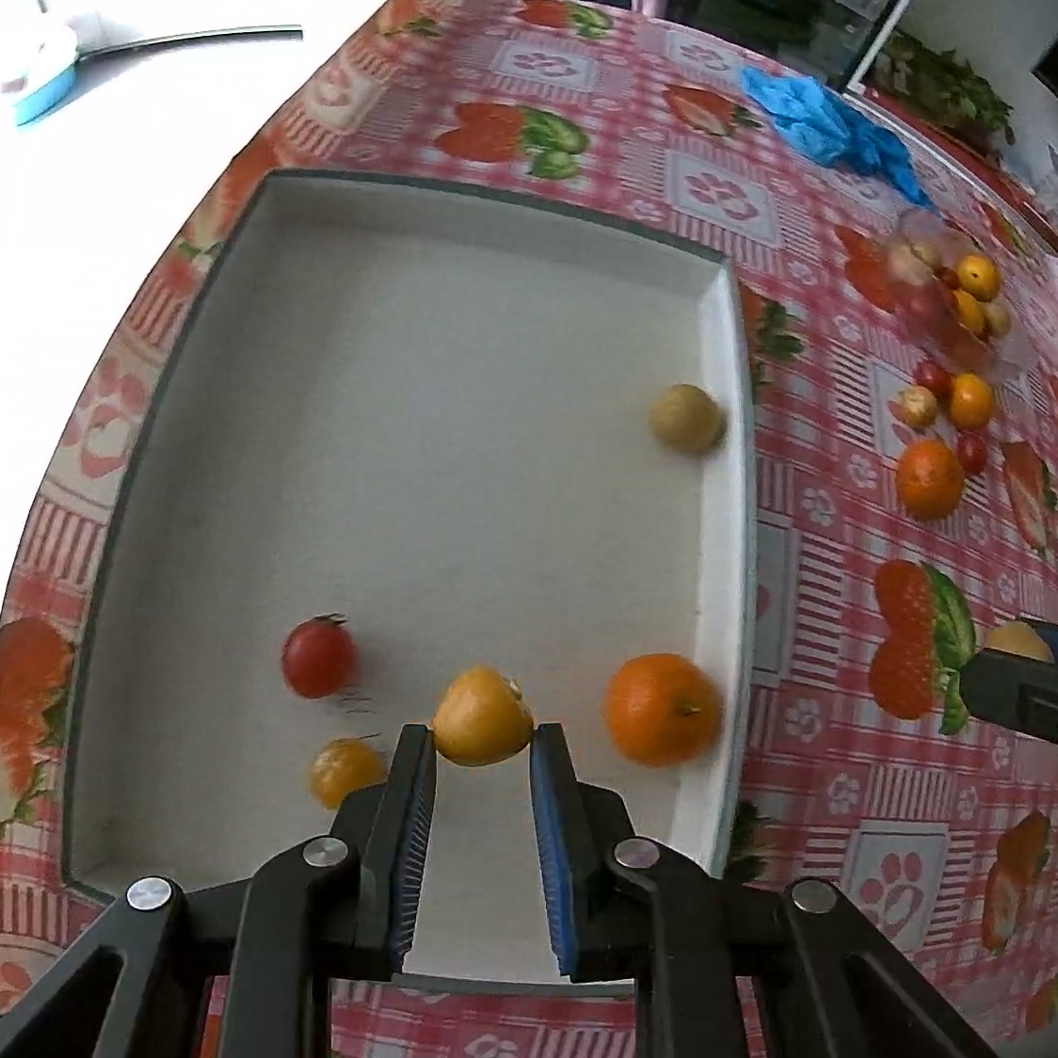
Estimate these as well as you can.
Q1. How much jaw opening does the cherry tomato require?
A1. 2.5 cm

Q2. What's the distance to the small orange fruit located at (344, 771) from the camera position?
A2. 17.0 cm

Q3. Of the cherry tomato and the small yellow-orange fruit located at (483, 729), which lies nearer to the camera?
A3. the small yellow-orange fruit

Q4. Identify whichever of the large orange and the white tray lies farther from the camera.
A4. the white tray

